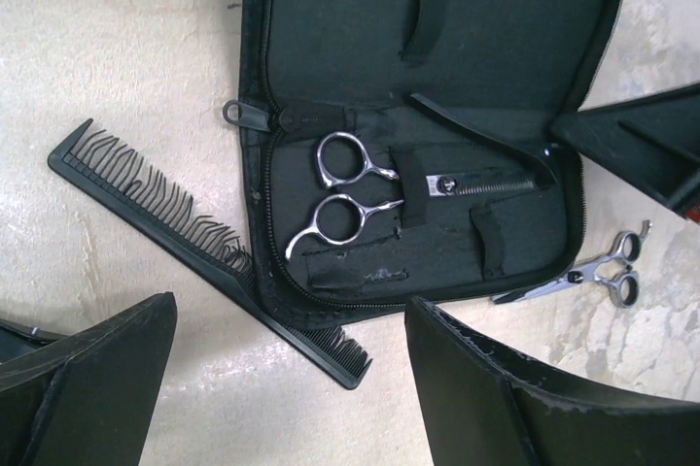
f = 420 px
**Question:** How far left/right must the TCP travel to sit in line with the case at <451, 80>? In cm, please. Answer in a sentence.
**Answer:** To line the gripper up with the case at <451, 80>, it needs to move 8.3 cm right.

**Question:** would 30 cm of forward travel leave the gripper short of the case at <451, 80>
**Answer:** no

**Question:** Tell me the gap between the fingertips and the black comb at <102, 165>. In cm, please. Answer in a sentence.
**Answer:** From the end effector fingertips to the black comb at <102, 165> it is 9.3 cm.

